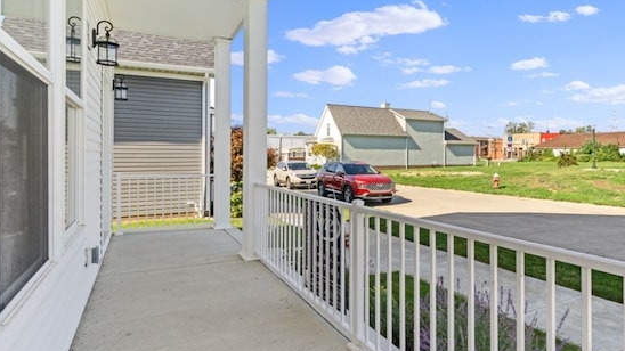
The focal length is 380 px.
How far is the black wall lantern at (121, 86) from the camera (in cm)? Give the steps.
Edge pixels: (120, 75), (120, 101)
Physical size: about 37.4 cm
Size in pixels = 101 - 75 = 26 px
Distance = focal length * physical size / size in pixels = 380 * 37.4 / 26 = 546.6 cm
